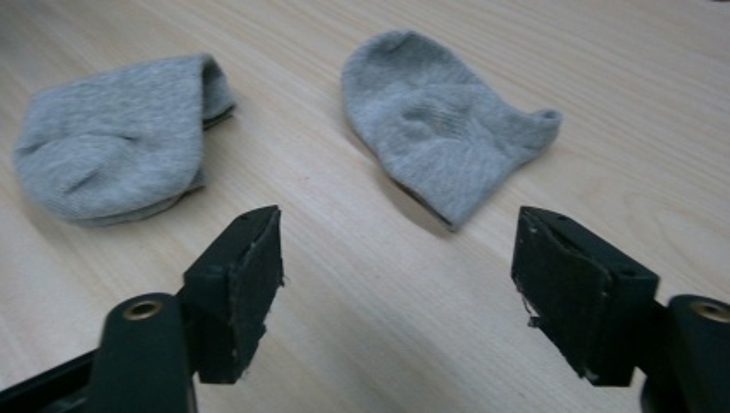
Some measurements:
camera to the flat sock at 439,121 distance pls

Roughly 0.173m

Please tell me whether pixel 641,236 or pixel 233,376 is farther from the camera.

Pixel 641,236

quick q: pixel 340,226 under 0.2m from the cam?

Yes

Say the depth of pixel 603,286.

Roughly 0.067m

